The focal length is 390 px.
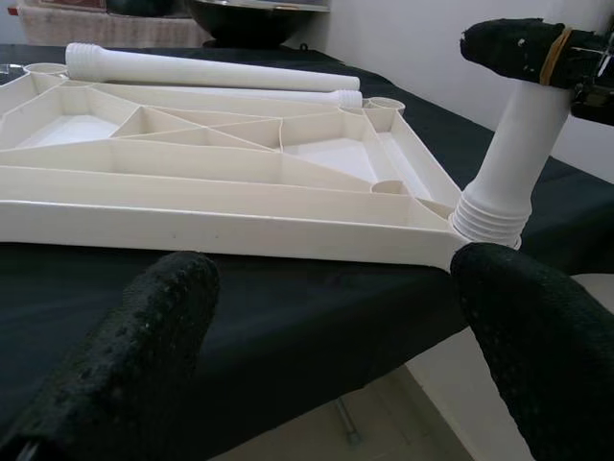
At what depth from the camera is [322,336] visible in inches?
9.69

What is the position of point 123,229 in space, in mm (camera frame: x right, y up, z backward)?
(-117, 1, -246)

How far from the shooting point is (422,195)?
0.364 metres

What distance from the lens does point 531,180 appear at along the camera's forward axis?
25.1cm

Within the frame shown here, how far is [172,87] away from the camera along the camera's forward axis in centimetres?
49.4

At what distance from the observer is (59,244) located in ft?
0.844

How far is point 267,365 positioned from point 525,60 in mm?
219

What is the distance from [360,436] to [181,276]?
89.7 cm

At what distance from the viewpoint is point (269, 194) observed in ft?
0.953

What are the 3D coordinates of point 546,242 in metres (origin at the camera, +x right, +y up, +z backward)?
(0.218, -0.011, -0.359)

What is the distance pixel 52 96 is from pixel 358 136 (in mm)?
358

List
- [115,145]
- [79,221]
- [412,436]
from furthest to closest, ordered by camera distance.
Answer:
[412,436]
[115,145]
[79,221]

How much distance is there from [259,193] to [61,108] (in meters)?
0.313

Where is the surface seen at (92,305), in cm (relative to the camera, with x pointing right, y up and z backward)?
(-12.5, -4.3, -22.5)

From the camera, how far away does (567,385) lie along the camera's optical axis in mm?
64

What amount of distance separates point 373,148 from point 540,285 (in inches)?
15.04

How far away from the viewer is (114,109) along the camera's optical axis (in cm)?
43.1

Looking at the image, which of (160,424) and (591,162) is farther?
(591,162)

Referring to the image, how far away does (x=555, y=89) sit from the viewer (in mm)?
212

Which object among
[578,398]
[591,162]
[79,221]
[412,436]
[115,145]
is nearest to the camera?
[578,398]

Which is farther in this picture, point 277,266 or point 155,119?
point 155,119

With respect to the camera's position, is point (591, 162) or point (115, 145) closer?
point (115, 145)

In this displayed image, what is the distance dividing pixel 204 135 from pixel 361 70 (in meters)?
0.560
